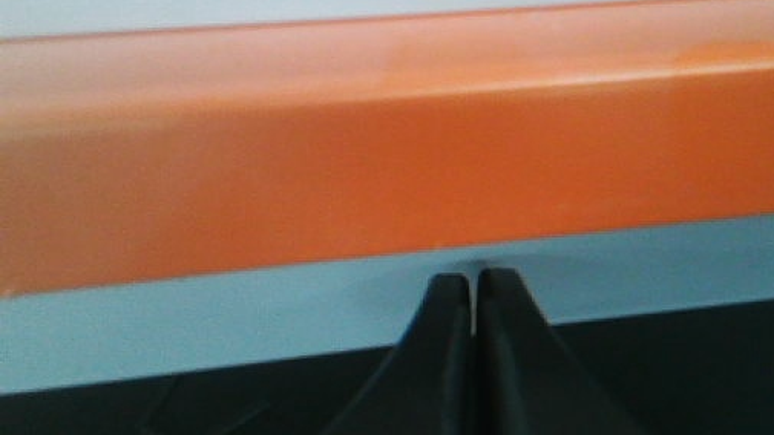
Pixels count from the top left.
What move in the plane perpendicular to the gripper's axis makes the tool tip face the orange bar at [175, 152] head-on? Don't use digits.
Left by four centimetres / up by four centimetres.

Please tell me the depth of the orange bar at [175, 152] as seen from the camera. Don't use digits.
Nine centimetres.

